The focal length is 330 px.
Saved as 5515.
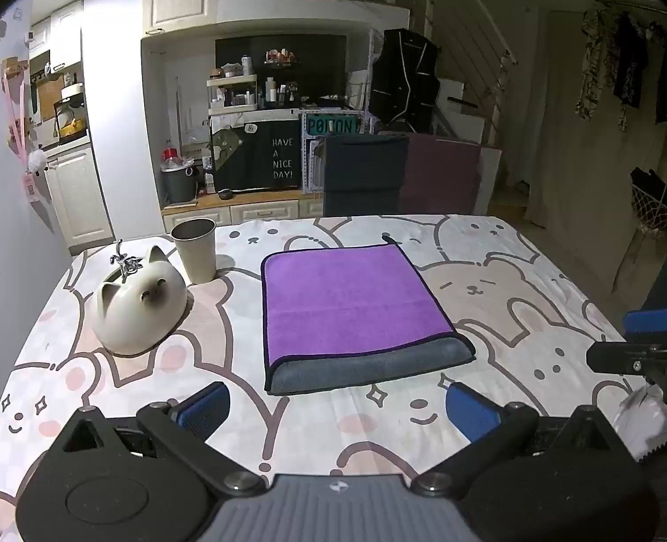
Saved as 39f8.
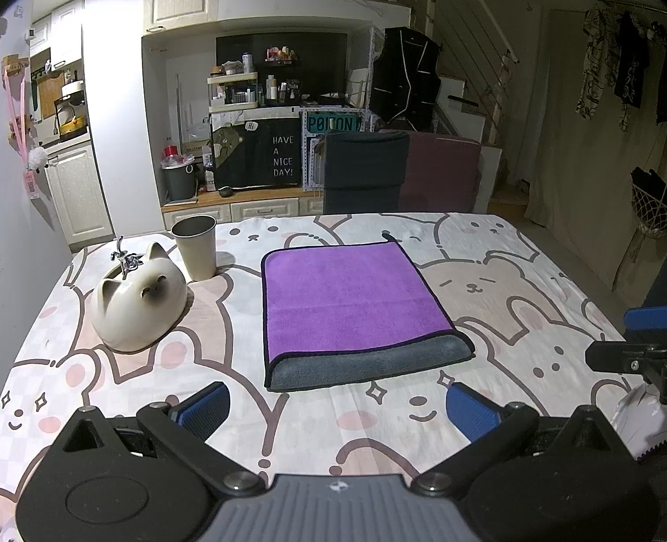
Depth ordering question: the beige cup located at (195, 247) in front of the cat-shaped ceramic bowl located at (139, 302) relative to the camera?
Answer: Nope.
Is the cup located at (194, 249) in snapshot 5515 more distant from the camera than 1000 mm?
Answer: Nope.
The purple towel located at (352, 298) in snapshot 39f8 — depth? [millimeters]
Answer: 553 mm.
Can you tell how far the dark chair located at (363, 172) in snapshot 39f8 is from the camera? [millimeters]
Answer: 1383 mm.
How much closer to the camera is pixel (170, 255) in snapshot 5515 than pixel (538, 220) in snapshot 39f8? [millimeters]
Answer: 2086 mm.
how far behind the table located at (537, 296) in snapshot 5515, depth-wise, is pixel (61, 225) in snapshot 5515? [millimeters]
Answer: 1320 mm.
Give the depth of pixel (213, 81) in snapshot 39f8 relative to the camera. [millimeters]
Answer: 1782 mm.
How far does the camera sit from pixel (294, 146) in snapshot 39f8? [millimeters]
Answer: 2155 mm.
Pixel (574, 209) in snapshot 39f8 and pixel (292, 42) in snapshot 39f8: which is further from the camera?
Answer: Pixel (574, 209) in snapshot 39f8.
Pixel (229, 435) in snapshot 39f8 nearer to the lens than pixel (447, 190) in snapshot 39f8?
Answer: Yep.
